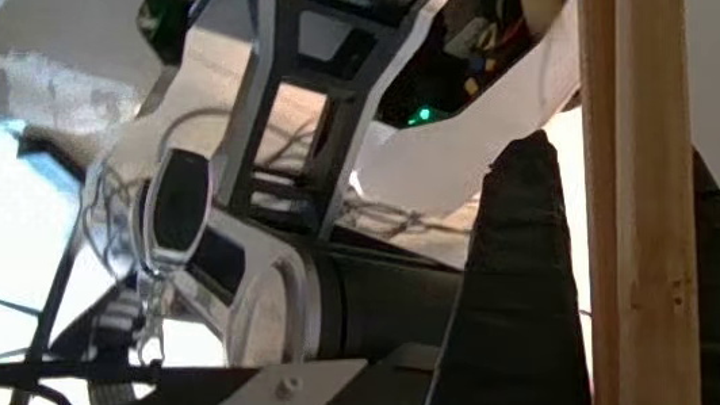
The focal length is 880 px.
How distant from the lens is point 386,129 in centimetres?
92.5

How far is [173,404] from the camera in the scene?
40.8 cm

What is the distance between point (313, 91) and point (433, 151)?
17.9 centimetres

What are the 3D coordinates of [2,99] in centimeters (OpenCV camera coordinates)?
(-32.9, -9.6, 89.1)

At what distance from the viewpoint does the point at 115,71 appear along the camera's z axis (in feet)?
2.778

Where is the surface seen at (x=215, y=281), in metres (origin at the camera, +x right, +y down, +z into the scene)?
(-0.103, 0.058, 0.679)

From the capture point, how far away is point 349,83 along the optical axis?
0.834 meters

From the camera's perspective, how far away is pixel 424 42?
890 millimetres

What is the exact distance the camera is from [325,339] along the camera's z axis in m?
0.504

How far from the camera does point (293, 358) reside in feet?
1.708

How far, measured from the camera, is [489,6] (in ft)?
2.741

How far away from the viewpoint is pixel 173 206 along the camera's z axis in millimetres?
439

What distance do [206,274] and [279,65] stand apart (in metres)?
0.212

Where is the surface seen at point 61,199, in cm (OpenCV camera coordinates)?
(-48.8, -0.4, 157.3)
